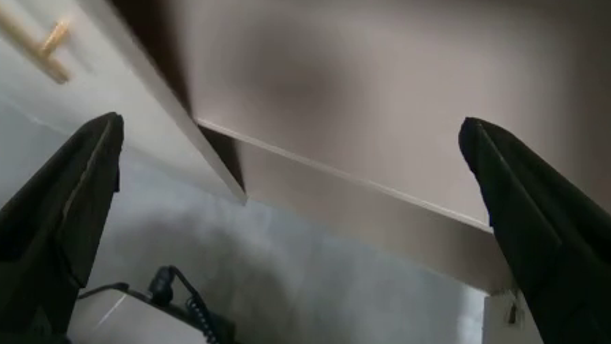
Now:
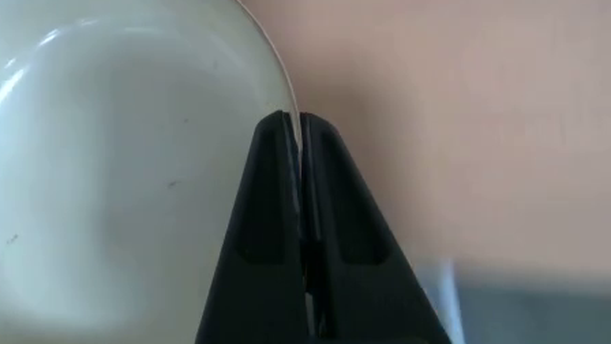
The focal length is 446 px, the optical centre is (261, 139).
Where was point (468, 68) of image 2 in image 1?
out of view
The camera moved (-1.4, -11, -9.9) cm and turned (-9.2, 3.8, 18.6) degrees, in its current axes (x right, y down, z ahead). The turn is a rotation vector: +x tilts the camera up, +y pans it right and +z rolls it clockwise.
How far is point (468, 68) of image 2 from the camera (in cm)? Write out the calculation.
Same point in image 1: out of view, so can't triangulate
Estimated depth ≈ 16.7 cm
